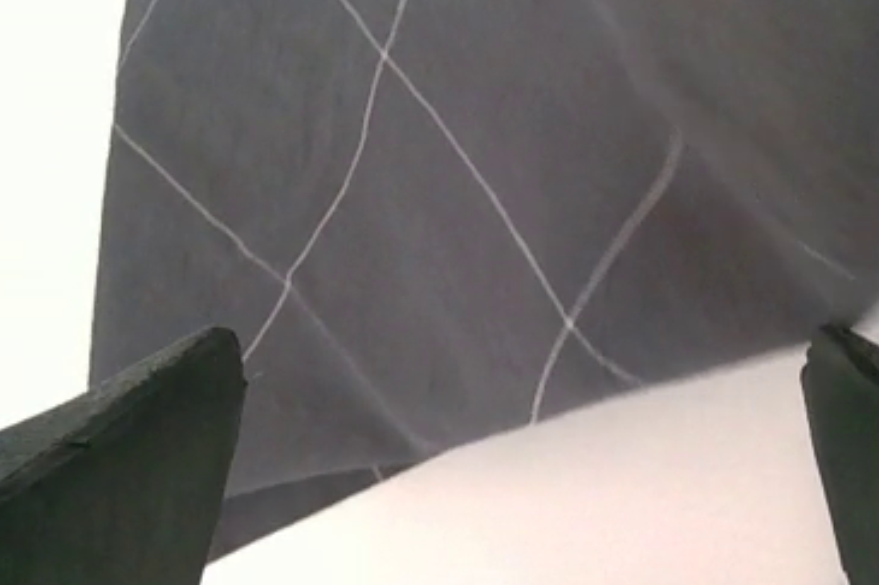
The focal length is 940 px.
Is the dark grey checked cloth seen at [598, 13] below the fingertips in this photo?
No.
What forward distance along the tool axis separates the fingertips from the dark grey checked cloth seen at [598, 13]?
~0.166 m.
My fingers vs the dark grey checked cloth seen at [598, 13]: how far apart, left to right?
Right: 0.024 m.
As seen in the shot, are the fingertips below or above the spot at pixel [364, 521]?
Above.
